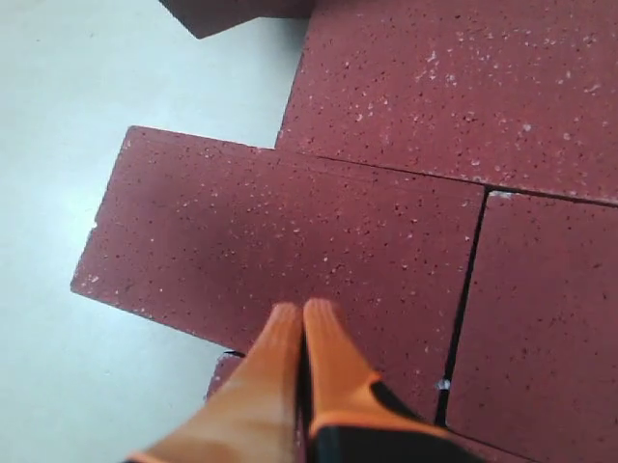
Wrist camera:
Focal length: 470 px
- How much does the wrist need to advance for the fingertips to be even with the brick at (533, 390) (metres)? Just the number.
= 0.073
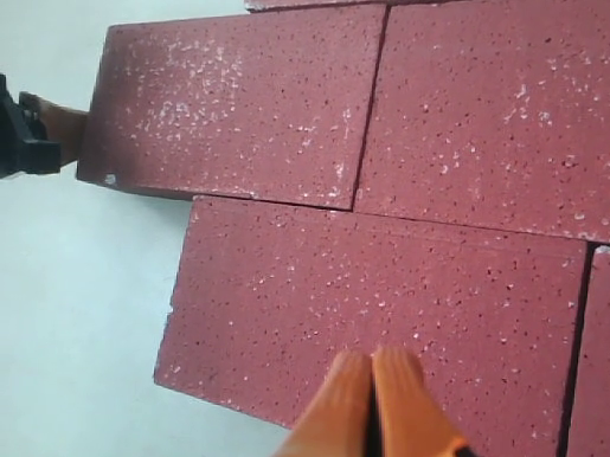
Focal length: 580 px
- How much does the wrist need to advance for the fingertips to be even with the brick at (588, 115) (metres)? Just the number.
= 0.171
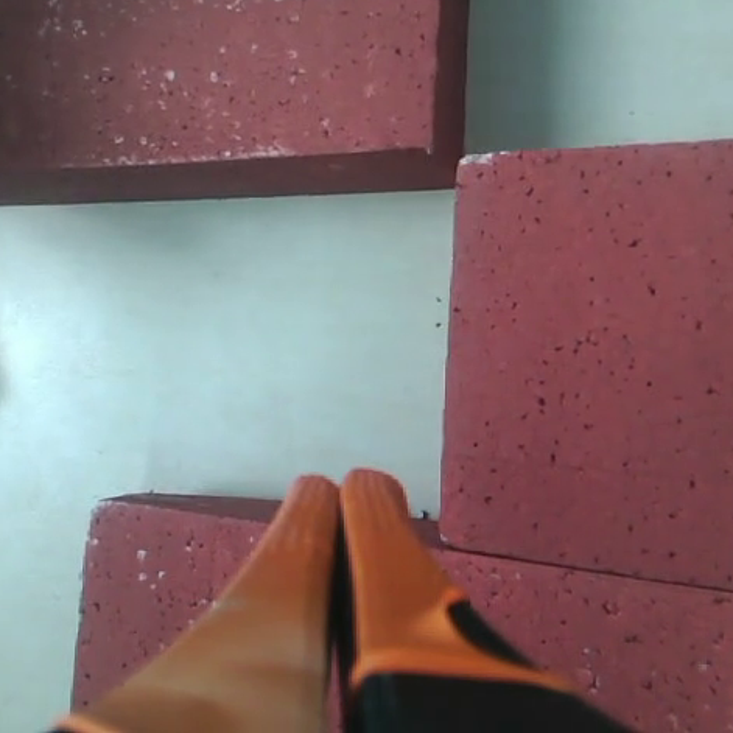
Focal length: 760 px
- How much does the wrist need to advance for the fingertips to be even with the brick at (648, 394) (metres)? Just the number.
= 0.086
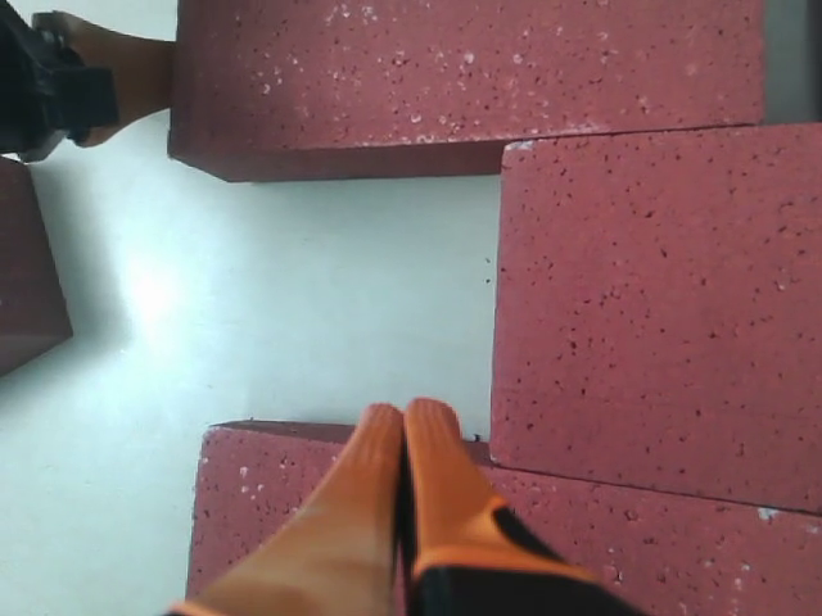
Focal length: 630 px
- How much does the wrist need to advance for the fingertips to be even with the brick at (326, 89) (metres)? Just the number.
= 0.186
